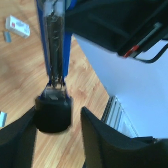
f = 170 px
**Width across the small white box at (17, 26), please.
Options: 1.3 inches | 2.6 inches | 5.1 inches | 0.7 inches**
1.3 inches

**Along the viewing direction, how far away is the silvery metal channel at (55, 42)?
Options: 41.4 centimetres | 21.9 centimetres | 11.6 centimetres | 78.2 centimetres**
11.6 centimetres

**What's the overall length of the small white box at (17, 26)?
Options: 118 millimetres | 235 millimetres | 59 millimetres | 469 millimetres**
59 millimetres

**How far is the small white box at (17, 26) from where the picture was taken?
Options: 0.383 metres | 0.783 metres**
0.383 metres

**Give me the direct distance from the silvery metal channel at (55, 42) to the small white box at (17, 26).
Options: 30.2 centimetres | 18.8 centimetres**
30.2 centimetres

